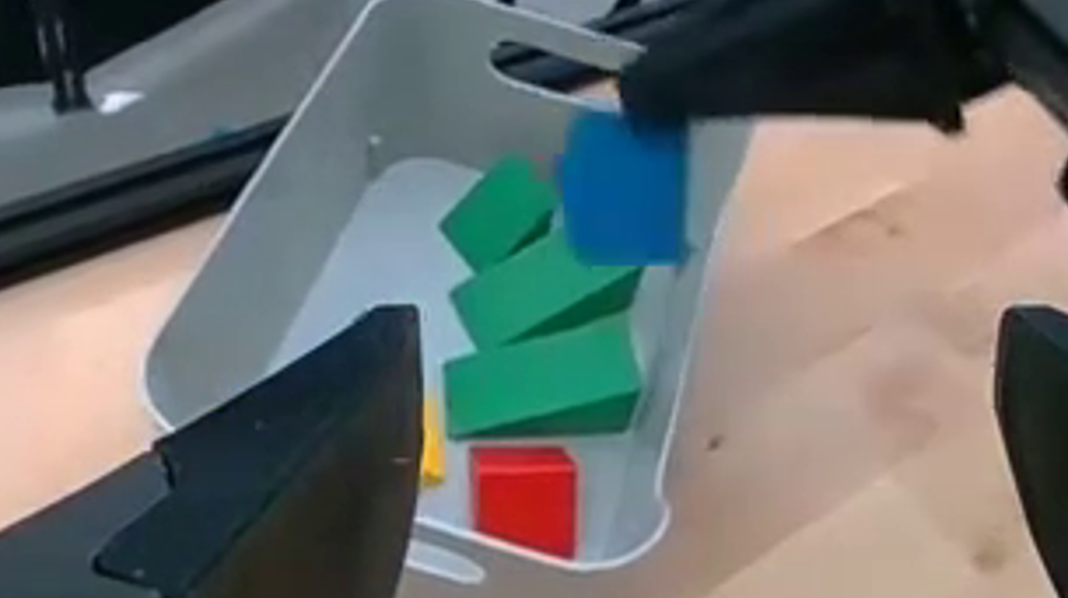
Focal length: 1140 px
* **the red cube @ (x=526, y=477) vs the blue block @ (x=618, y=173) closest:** The blue block
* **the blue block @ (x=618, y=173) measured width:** 3.3 centimetres
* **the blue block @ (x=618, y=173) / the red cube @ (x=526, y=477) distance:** 11.5 centimetres
